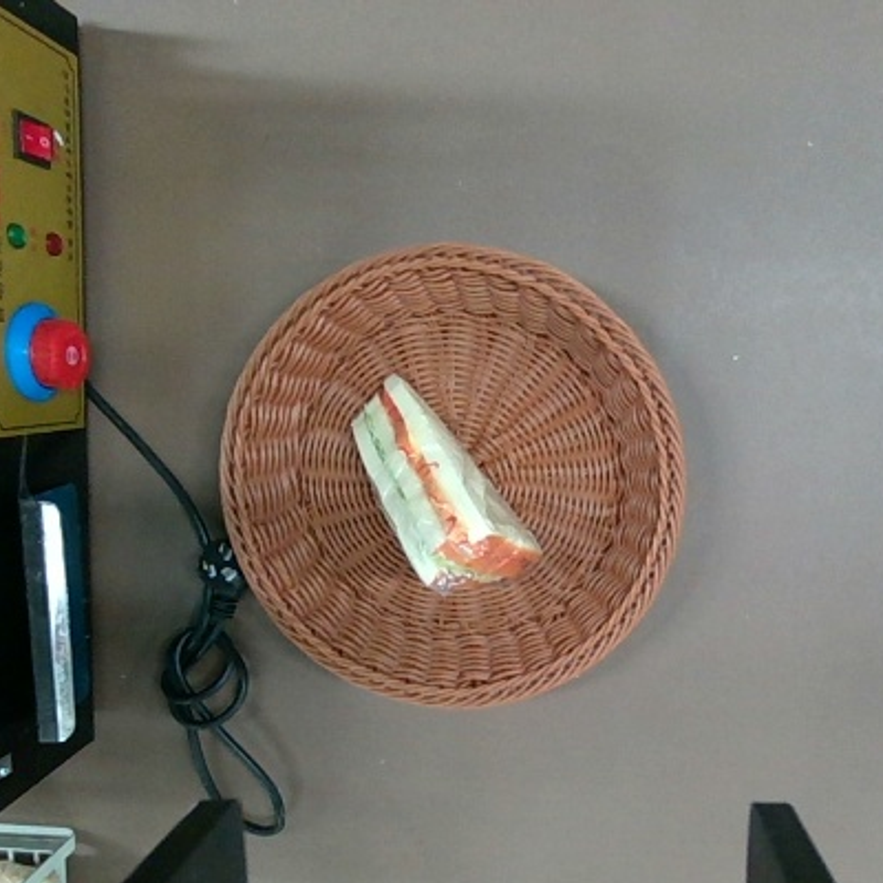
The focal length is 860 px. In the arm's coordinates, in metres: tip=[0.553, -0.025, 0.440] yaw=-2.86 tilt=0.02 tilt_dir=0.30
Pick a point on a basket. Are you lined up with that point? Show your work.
Basket: pixel (586, 376)
Where the gripper would land: (560, 514)
Error right in the picture ≈ 0.017 m
Error up in the picture ≈ 0.093 m
Picture right, in the arm's axes = (cos(yaw), sin(yaw)) = (cos(-2.86), sin(-2.86)) = (-0.961, -0.278)
Picture up, in the arm's axes = (-sin(yaw), cos(yaw)) = (0.278, -0.961)
Move = error right × picture right + error up × picture up = 0.017 × (-0.961, -0.278) + 0.093 × (0.278, -0.961) = (0.010, -0.094) m
Target = tip + move = (0.553, -0.025) + (0.010, -0.094) = (0.563, -0.119) m
Length of the move = √(0.010² + (-0.094)²) = 0.095 m
Lined up (within 0.02 m)? 0.095 ≥ 0.02, so no
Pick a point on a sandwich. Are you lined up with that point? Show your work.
Sandwich: pixel (440, 491)
Where the gripper would land: (560, 514)
Error right in the picture ≈ -0.066 m
Error up in the picture ≈ 0.026 m
Picture right, in the arm's axes = (cos(yaw), sin(yaw)) = (cos(-2.86), sin(-2.86)) = (-0.961, -0.278)
Picture up, in the arm's axes = (-sin(yaw), cos(yaw)) = (0.278, -0.961)
Move = error right × picture right + error up × picture up = -0.066 × (-0.961, -0.278) + 0.026 × (0.278, -0.961) = (0.071, -0.007) m
Target = tip + move = (0.553, -0.025) + (0.071, -0.007) = (0.624, -0.032) m
Length of the move = √(0.071² + (-0.007)²) = 0.071 m
Lined up (within 0.02 m)? 0.071 ≥ 0.02, so no
